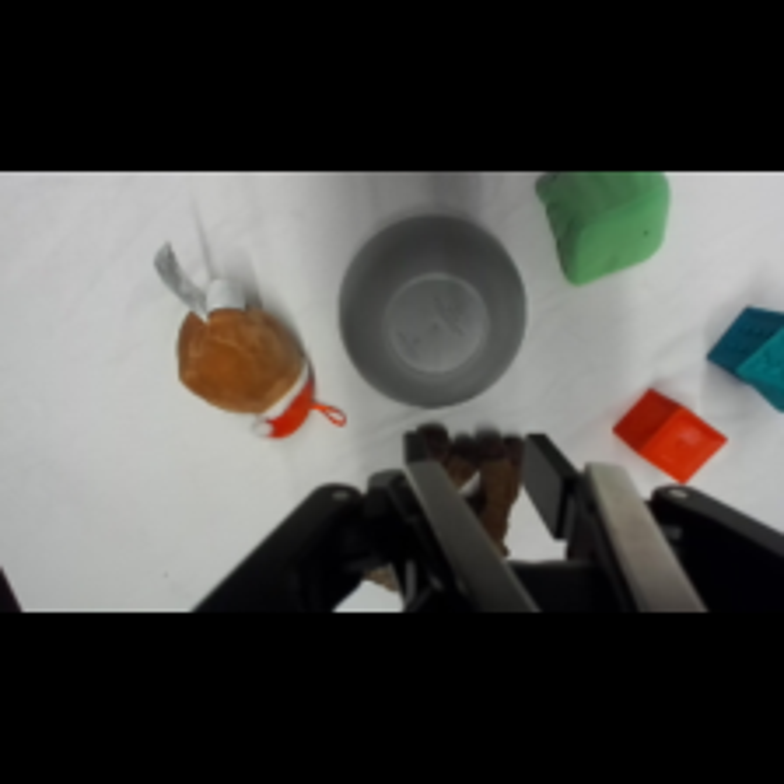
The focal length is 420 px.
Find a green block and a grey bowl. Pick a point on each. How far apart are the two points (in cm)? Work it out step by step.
Green block: at (603, 225), depth ~ 34.0 cm
Grey bowl: at (435, 306), depth ~ 33.8 cm
Difference across the image ~ 15.0 cm
Depth difference = 34.0 - 33.8 = 0.2 cm
Total distance = sqrt(difference across the image**2 + depth difference**2) = sqrt(15.0**2 + 0.2**2) = 15.0 cm
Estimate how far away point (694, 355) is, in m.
0.41
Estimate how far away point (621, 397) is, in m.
0.42
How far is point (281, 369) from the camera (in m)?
0.36
